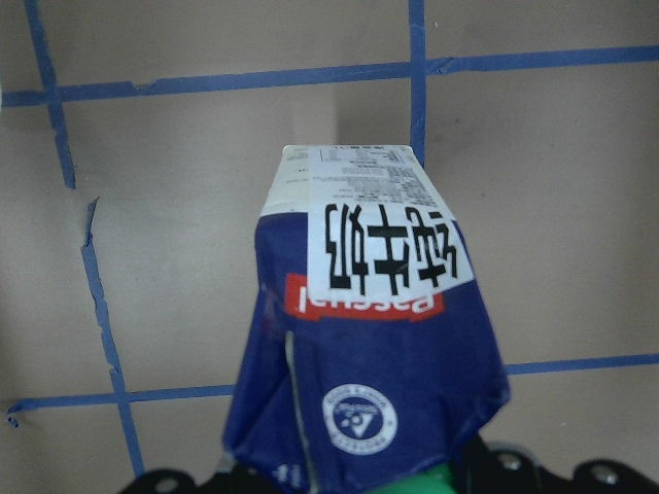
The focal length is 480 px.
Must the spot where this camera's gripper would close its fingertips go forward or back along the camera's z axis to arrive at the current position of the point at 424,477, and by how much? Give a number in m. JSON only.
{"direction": "back", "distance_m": 0.046}

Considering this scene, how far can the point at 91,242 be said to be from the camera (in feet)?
1.15

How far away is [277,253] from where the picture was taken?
0.490 feet

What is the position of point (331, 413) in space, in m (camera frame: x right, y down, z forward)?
(0.000, 0.040, 0.115)

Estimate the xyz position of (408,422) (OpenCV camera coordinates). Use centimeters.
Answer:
(1.8, 4.2, 11.5)

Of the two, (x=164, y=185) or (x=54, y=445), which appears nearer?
(x=164, y=185)

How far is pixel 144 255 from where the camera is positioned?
14.01 inches

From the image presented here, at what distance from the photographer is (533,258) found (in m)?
0.36

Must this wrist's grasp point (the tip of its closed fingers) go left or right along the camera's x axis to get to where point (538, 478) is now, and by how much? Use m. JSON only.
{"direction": "right", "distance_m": 0.034}

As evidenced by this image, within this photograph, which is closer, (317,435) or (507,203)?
(317,435)

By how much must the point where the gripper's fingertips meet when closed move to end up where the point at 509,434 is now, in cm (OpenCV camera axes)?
(14.3, 10.6, 25.7)

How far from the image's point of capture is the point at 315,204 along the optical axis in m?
0.17

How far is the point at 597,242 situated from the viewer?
1.189 feet

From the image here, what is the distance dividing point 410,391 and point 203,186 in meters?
0.26

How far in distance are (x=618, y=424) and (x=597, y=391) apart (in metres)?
0.04

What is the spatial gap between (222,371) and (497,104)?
290 mm

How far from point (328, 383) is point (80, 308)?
31.4 centimetres

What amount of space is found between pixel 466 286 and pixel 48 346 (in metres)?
0.36

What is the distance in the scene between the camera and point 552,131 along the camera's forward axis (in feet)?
1.10

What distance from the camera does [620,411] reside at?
412 mm

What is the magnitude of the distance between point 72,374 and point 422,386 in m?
0.36

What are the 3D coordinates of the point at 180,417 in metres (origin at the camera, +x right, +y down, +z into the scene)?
(-0.127, 0.143, 0.402)

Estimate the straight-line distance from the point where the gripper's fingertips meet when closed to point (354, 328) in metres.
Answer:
0.05

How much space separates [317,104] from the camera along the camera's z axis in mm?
325

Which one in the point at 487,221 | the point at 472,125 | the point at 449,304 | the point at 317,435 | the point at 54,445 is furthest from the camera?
the point at 54,445

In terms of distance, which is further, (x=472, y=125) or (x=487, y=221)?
(x=487, y=221)

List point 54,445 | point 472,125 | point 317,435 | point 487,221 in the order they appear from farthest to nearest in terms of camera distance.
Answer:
point 54,445 > point 487,221 > point 472,125 > point 317,435
